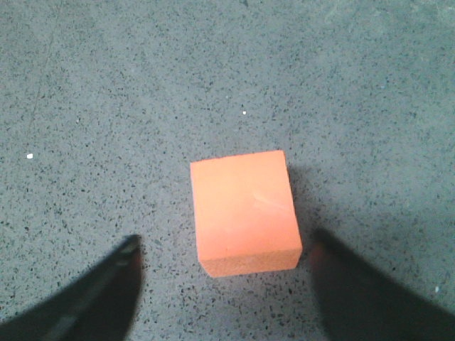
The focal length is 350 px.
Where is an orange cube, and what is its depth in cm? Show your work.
Position in the image: (247, 227)
Edge pixels: (195, 219), (293, 208)
Apparent size = √((293 − 195)² + (219 − 208)²) = 99 px
True size ≈ 5.7 cm
Depth = focal length × true size / apparent size = 350 × 5.7 / 99 = 20.2 cm
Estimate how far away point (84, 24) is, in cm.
38.3
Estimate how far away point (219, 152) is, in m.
0.295
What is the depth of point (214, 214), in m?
0.204
